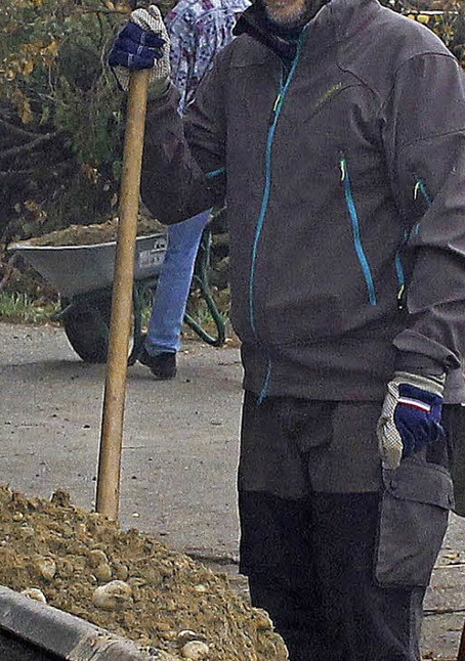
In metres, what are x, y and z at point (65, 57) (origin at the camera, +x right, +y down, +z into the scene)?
(-1.55, -2.52, 25.83)

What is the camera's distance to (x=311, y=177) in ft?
20.6

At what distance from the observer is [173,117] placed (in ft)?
23.2

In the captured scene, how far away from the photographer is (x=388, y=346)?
6.30 meters

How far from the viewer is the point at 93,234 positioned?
58.5 feet

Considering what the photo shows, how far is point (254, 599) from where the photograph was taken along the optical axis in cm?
676

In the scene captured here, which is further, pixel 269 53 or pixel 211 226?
pixel 211 226

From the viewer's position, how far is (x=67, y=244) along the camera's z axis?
17.7 m

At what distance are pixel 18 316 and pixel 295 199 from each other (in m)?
16.1

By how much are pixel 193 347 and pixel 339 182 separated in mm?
12951

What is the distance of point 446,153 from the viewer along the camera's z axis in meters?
5.95

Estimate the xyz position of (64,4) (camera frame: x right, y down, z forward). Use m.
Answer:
(-1.55, -3.01, 25.77)

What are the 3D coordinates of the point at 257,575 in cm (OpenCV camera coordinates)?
(6, 59, 675)

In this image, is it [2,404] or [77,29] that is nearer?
[2,404]

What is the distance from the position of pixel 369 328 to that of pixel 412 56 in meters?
0.64

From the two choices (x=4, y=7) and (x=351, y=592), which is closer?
(x=351, y=592)

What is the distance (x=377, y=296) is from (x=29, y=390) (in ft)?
32.8

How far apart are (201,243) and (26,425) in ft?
10.8

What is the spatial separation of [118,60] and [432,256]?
54.6 inches

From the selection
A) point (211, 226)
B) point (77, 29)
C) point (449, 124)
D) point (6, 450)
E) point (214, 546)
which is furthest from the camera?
point (77, 29)

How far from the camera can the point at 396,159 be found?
6.06 meters

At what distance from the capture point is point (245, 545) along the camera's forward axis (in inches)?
267

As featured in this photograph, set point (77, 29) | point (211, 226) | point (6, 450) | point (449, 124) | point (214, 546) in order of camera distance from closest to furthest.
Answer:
point (449, 124), point (214, 546), point (6, 450), point (211, 226), point (77, 29)
